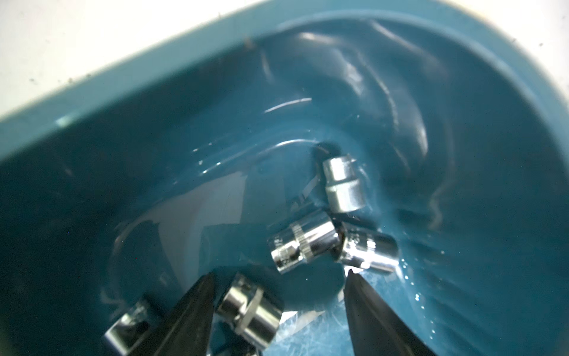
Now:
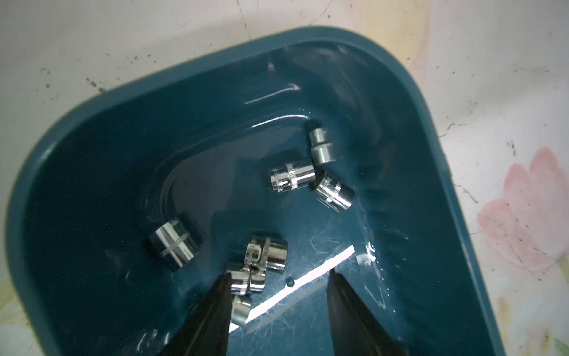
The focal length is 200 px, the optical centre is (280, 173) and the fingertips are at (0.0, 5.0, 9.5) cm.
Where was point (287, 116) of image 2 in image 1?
[287, 142]
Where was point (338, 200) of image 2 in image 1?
[377, 264]
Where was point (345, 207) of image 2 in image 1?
[389, 269]
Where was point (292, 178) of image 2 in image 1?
[304, 247]
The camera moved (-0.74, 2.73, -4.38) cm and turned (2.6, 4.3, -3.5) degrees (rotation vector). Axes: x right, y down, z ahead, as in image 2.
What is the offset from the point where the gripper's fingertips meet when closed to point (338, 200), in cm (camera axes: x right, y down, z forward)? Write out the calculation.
Same point in image 1: (377, 264)
Lens distortion: small
With the camera's turn undone = (377, 264) rotated by (-2.6, -4.3, 3.5) degrees = (355, 277)
Parallax in y = 277 - 200 = 77 px
Pixels from centre = 277 - 173 = 104 px
Depth = (focal length * move down - pixels from centre * move ahead) / parallax = (200 * 2.73 - 104 * (-4.38)) / 77 = (546 - (-455.52)) / 77 = 1001.52 / 77 = 13.0 cm
Right of the camera = (x - centre x) * depth / focal length = (338 - 280) * 13.0 / 200 = 3.8 cm
Down from the camera = (y - centre y) * depth / focal length = (200 - 173) * 13.0 / 200 = 1.8 cm
Offset = (right, down, depth) - fingertips = (3.8, 1.8, 13.0) - (0.0, 5.0, 9.5) = (3.8, -3.2, 3.5) cm
If I closed now, would that point be between the fingertips? no
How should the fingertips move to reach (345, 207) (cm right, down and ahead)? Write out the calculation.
Same point in image 1: (389, 269)
Lens distortion: small
With the camera's turn undone = (389, 269) rotated by (-2.6, -4.3, 3.5) degrees = (366, 283)
Parallax in y = 283 - 207 = 76 px
Pixels from centre = 283 - 173 = 110 px
Depth = (focal length * move down - pixels from centre * move ahead) / parallax = (200 * 2.73 - 110 * (-4.38)) / 76 = (546 - (-481.8)) / 76 = 1027.8 / 76 = 13.5 cm
Right of the camera = (x - centre x) * depth / focal length = (345 - 280) * 13.5 / 200 = 4.4 cm
Down from the camera = (y - centre y) * depth / focal length = (207 - 173) * 13.5 / 200 = 2.3 cm
Offset = (right, down, depth) - fingertips = (4.4, 2.3, 13.5) - (0.0, 5.0, 9.5) = (4.4, -2.7, 4.0) cm
If I closed now, would that point be between the fingertips? no
